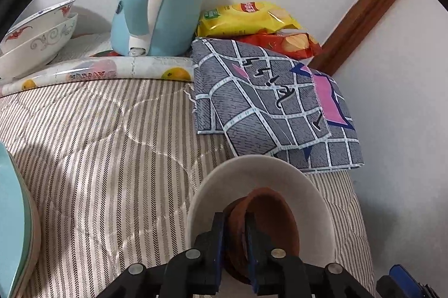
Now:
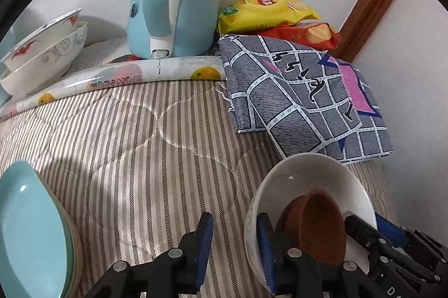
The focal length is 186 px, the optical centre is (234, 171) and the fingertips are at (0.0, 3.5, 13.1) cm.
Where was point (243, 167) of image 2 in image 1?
[198, 168]
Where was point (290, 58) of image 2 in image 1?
[261, 63]
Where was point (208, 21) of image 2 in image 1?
[188, 23]
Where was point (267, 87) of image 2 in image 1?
[229, 89]
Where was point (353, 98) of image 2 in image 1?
[325, 108]
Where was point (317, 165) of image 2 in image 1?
[268, 167]
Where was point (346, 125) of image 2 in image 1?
[313, 134]
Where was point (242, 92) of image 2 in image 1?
[206, 94]
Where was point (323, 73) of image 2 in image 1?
[294, 81]
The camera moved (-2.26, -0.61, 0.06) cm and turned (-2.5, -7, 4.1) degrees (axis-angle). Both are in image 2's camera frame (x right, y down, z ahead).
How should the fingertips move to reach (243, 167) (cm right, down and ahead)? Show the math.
Match in image 1: (198, 168)
Lens distortion: small
Corrected for the turn = (198, 168) rotated by (2.5, 7, -4.1) degrees = (221, 162)
Disparity in x = 221 − 243 = -22 px
Pixels from centre = 221 − 234 = -13 px
Depth = (focal length × move right − pixels from centre × move ahead) ÷ disparity = (186 × (-2.26) − (-13) × 0.06) ÷ (-22) = (-420.36 − (-0.78)) ÷ (-22) = -419.58 ÷ (-22) = 19.1 cm
Right of the camera = (x − centre x) × depth ÷ focal length = (243 − 234) × 19.1 ÷ 186 = 0.9 cm
Down from the camera = (y − centre y) × depth ÷ focal length = (167 − 171) × 19.1 ÷ 186 = -0.4 cm
Offset = (right, down, depth) − fingertips = (0.9, -0.4, 19.1) − (0.0, 3.5, 13.1) = (0.9, -3.9, 6.0) cm
Between the fingers? no
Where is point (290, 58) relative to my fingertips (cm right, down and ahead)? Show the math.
Match in image 1: (261, 63)
Lens distortion: too large to triangulate
Depth by eye ≈ 19.9 cm
Right of the camera ≈ 7.2 cm
Down from the camera ≈ -14.6 cm
Offset = (right, down, depth) − fingertips = (7.2, -14.6, 19.9) − (0.0, 3.5, 13.1) = (7.2, -18.1, 6.8) cm
Between the fingers? no
